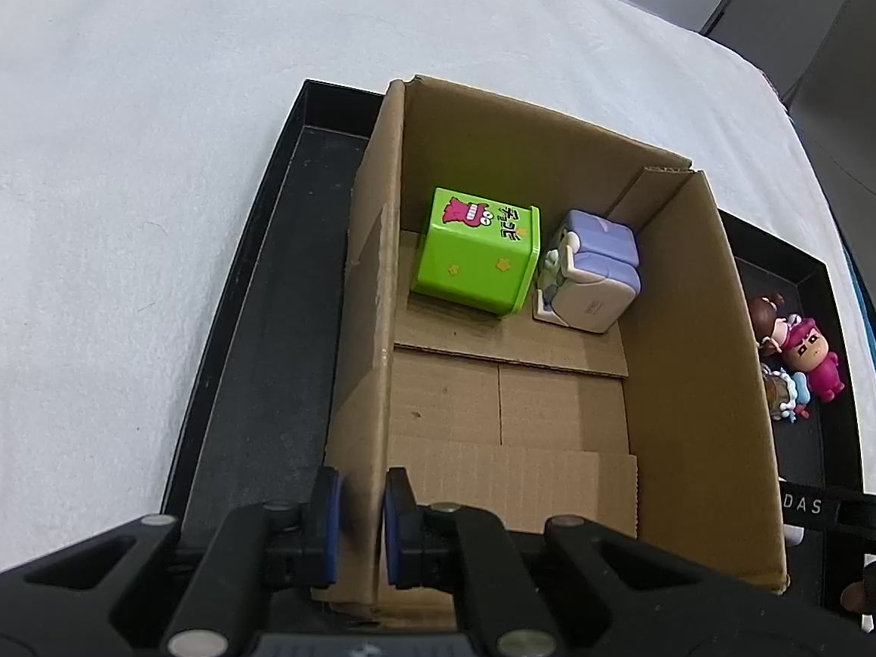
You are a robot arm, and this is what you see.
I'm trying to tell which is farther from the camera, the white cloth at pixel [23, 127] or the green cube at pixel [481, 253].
The white cloth.
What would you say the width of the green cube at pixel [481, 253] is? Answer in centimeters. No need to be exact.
Approx. 5 centimeters.
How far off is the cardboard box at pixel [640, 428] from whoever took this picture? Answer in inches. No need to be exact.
Approx. 10 inches.
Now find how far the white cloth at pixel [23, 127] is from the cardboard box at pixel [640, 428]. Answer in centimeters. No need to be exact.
Approx. 40 centimeters.
